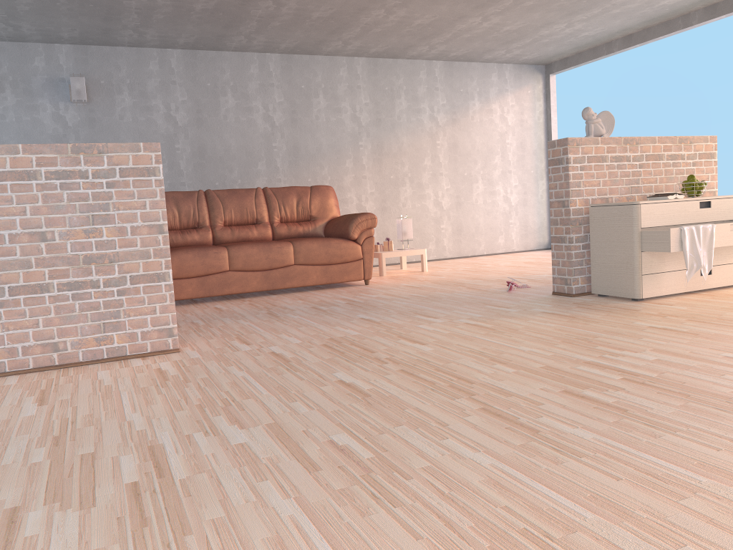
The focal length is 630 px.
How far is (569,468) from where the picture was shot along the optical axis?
153 centimetres

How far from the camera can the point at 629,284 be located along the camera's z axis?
12.9 feet

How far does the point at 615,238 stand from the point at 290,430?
283 cm

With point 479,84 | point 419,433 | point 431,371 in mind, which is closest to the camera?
point 419,433

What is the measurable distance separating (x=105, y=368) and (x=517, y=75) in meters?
6.97

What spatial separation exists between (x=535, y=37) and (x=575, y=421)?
243 inches

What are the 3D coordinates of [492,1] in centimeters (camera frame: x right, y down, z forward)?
(113, -246, 572)

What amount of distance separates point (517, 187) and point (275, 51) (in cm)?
359

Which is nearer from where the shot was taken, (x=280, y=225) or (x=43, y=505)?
(x=43, y=505)

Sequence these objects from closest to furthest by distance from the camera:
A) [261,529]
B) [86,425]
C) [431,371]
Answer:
1. [261,529]
2. [86,425]
3. [431,371]

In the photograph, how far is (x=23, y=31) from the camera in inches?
226

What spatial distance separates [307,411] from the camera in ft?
6.93

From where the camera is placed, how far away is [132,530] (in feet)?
4.45

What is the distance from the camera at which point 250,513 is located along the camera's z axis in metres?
1.40

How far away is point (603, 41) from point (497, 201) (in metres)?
2.25

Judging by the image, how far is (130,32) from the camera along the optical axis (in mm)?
5954

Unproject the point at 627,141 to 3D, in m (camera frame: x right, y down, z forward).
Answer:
(1.80, -0.92, 4.37)

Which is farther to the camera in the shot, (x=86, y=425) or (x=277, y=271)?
(x=277, y=271)

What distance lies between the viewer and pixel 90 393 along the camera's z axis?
252cm

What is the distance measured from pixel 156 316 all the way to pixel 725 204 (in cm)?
359

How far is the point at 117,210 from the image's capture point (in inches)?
121

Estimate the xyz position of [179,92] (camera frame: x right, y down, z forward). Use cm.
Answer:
(-196, -191, 665)

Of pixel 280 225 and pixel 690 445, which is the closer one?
pixel 690 445
